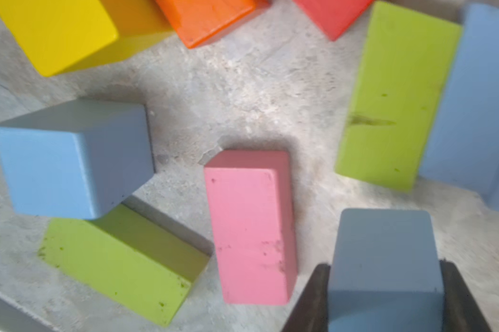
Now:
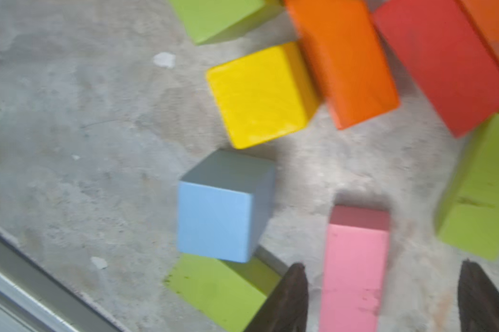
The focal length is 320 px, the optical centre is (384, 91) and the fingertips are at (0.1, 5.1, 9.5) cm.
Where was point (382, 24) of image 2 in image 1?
out of view
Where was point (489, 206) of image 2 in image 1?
[389, 124]
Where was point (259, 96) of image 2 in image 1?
[47, 3]
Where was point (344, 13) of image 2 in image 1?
out of view
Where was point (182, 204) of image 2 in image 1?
[3, 154]
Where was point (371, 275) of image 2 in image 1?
[267, 225]
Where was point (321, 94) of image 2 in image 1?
[160, 7]
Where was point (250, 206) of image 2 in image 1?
[81, 148]
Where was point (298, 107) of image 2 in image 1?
[103, 14]
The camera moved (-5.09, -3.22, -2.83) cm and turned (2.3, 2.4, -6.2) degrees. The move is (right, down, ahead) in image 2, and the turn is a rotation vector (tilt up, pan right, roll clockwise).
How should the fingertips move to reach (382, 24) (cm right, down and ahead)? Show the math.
In image 1: out of view, so can't triangulate
Estimated depth ≈ 12.6 cm
Right of the camera = (x − centre x) × depth ÷ focal length = (382 − 384) × 12.6 ÷ 320 = -0.1 cm
Down from the camera = (y − centre y) × depth ÷ focal length = (24 − 91) × 12.6 ÷ 320 = -2.6 cm
From the fingertips = (right, down, depth) − fingertips = (-0.1, -2.6, 12.6) − (0.1, 5.1, 9.5) = (-0.2, -7.7, 3.1) cm
Would closing now pinch that exact spot? no
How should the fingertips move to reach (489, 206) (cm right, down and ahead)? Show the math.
In image 1: (389, 124)
Lens distortion: small
Corrected for the turn = (389, 124) rotated by (-2.3, -2.4, 6.2) degrees = (371, 137)
Shift in x = 371 − 489 = -118 px
Pixels from centre = 371 − 384 = -13 px
Depth = (focal length × move right − pixels from centre × move ahead) ÷ shift = (320 × (-5.09) − (-13) × (-2.83)) ÷ (-118) = (-1628.8 − 36.79) ÷ (-118) = -1665.59 ÷ (-118) = 14.1 cm
Right of the camera ≈ 4.7 cm
Down from the camera ≈ 4.8 cm
From the fingertips = (right, down, depth) − fingertips = (4.7, 4.8, 14.1) − (0.1, 5.1, 9.5) = (4.6, -0.3, 4.6) cm
Would closing now pinch that exact spot? no
